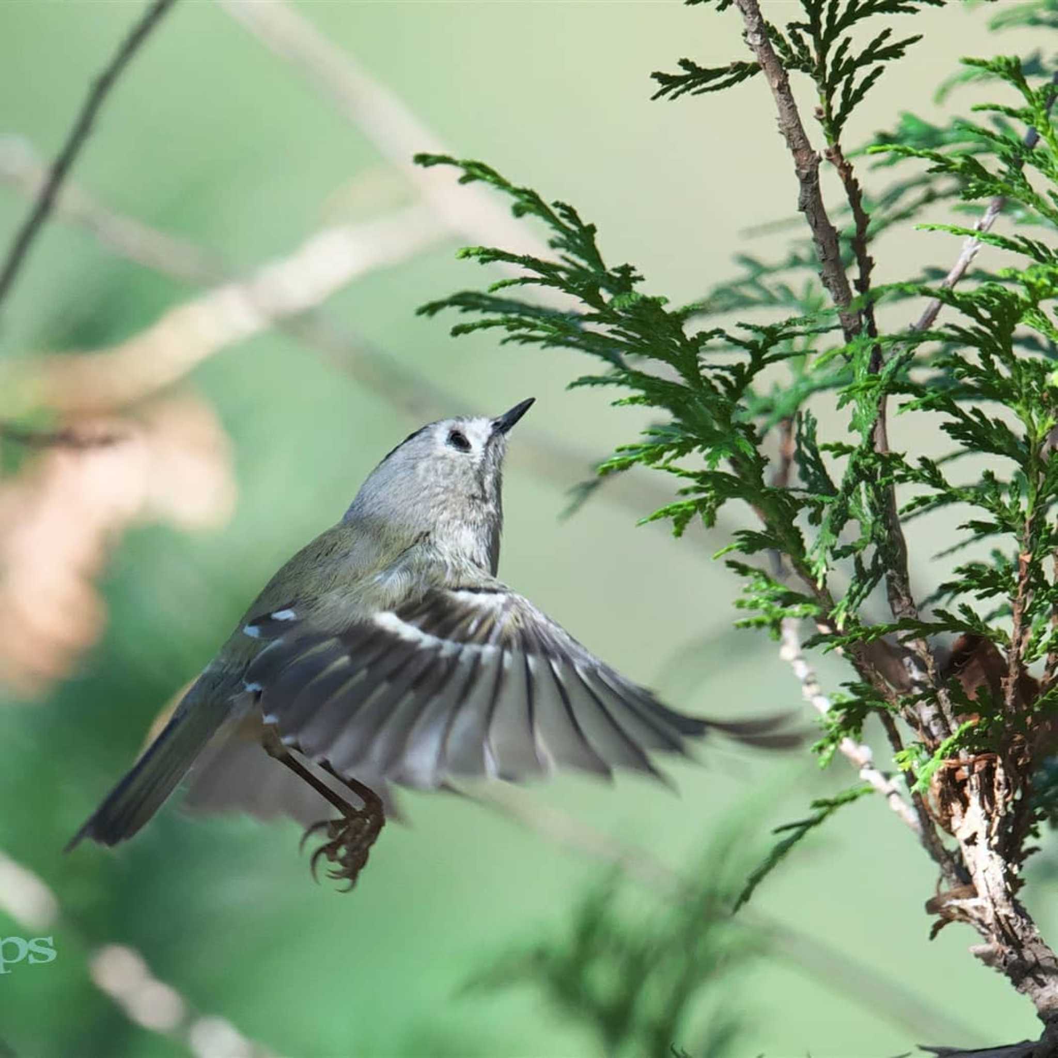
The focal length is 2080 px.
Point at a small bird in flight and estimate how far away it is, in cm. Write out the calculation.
Location: (405, 658)
Edge pixels: (77, 833), (781, 721)
Span in pixels = √((781 - 77)² + (833 - 721)²) = 713 px
Real span ≈ 9.8 cm
Depth = focal length · real span / span in pixels = 2080 · 9.8 / 713 = 28.6 cm
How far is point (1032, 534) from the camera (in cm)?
22.9
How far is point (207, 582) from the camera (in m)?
0.34
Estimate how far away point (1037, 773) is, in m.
0.24
